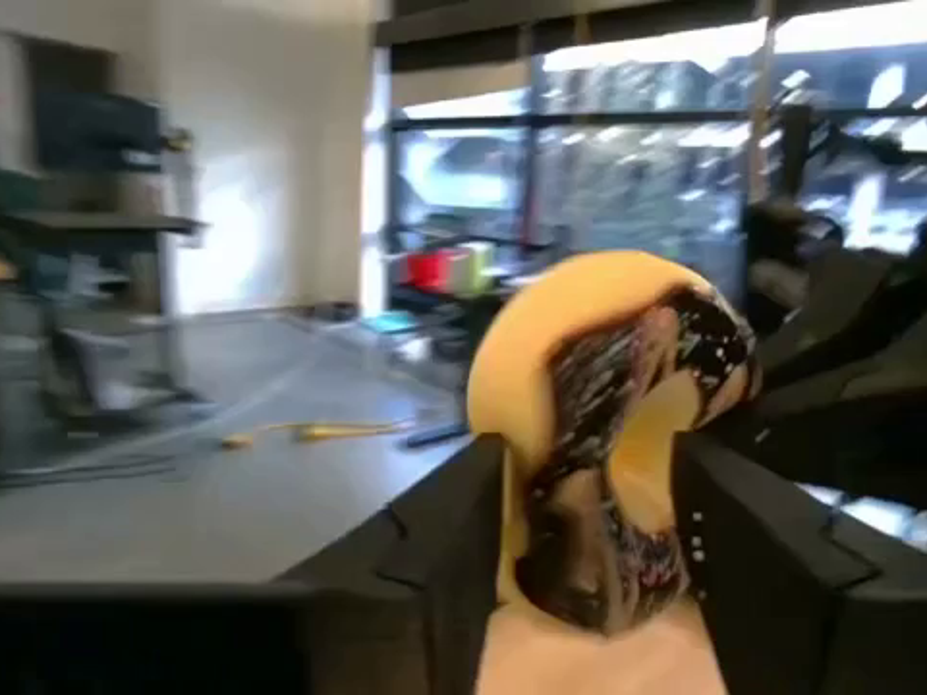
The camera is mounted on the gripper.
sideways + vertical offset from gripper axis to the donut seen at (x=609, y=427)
Right by 0.3 centimeters, up by 0.4 centimeters
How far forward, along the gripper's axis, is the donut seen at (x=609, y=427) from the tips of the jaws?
0.5 centimeters
